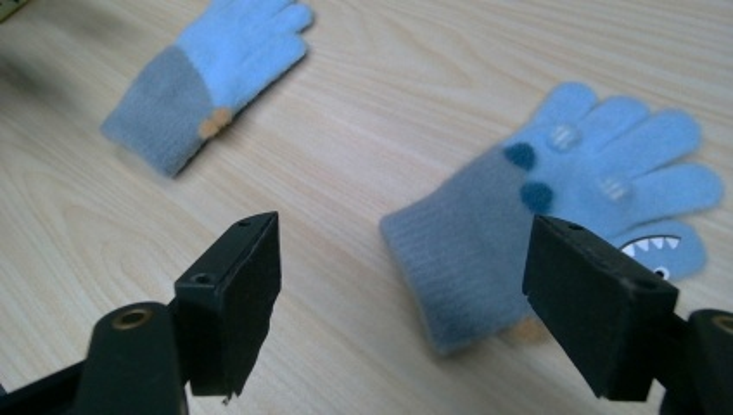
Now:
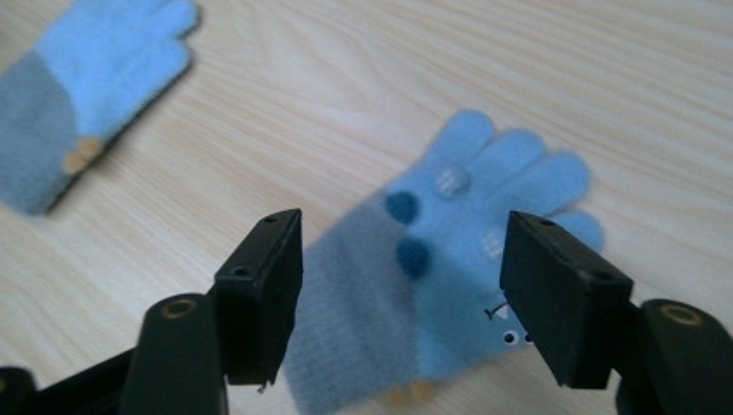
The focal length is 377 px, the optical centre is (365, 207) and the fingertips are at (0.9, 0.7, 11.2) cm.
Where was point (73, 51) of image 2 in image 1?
[207, 43]
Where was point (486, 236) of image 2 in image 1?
[604, 181]
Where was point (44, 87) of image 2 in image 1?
[183, 71]
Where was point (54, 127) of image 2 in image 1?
[190, 102]
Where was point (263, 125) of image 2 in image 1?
[374, 100]
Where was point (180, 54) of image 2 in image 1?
[298, 45]
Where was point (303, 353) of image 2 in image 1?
[438, 281]
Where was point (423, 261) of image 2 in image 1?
[548, 200]
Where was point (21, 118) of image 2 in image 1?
[163, 95]
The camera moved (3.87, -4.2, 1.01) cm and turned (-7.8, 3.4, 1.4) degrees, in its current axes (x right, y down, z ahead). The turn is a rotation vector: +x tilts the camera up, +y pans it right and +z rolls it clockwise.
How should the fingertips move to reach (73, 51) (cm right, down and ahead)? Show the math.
In image 1: (207, 43)
Lens distortion: small
Corrected for the turn = (207, 43) rotated by (7.8, -3.4, -1.4) degrees = (162, -24)
Parallax in x = 162 - 73 = 89 px
Pixels from centre = 162 - 365 = -203 px
Depth = (focal length * move right - pixels from centre * move ahead) / parallax = (377 * 3.87 - (-203) * 1.01) / 89 = (1458.99 - (-205.03)) / 89 = 1664.02 / 89 = 18.7 cm
Right of the camera ≈ -14.7 cm
Down from the camera ≈ -7.8 cm
From the fingertips = (right, down, depth) - fingertips = (-14.7, -7.8, 18.7) - (0.9, 0.7, 11.2) = (-15.6, -8.5, 7.5) cm
If I closed now, would that point be between the fingertips? no
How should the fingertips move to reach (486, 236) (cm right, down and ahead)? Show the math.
In image 1: (604, 181)
Lens distortion: small
Corrected for the turn = (604, 181) rotated by (7.8, -3.4, -1.4) degrees = (577, 125)
Parallax in y = 125 - 236 = -111 px
Pixels from centre = 125 - 207 = -82 px
Depth = (focal length * move down - pixels from centre * move ahead) / parallax = (377 * (-4.2) - (-82) * 1.01) / (-111) = (-1583.4 - (-82.82)) / (-111) = -1500.58 / (-111) = 13.5 cm
Right of the camera = (x - centre x) * depth / focal length = (486 - 365) * 13.5 / 377 = 4.3 cm
Down from the camera = (y - centre y) * depth / focal length = (236 - 207) * 13.5 / 377 = 1.0 cm
From the fingertips = (right, down, depth) - fingertips = (4.3, 1.0, 13.5) - (0.9, 0.7, 11.2) = (3.4, 0.3, 2.3) cm
If I closed now, would that point be between the fingertips? no
